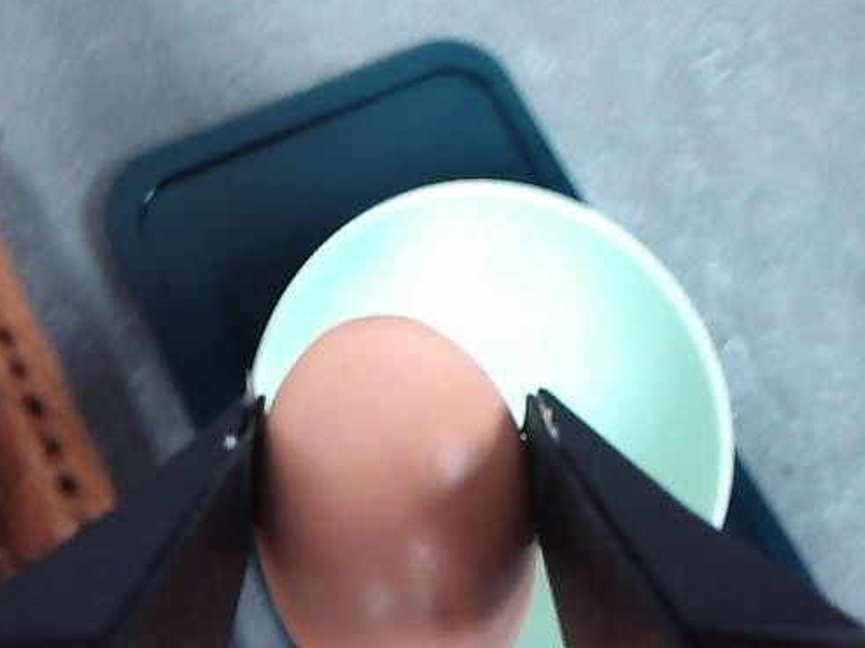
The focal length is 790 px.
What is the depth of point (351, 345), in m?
0.119
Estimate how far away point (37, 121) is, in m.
0.295
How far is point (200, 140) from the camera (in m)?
0.293
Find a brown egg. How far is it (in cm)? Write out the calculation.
Pixel: (398, 542)
Edges: (261, 482), (526, 482)
Span in the image = 526 - 261 = 265 px
Physical span ≈ 3.8 cm
Depth = focal length · physical span / span in the image = 790 · 3.8 / 265 = 11.3 cm
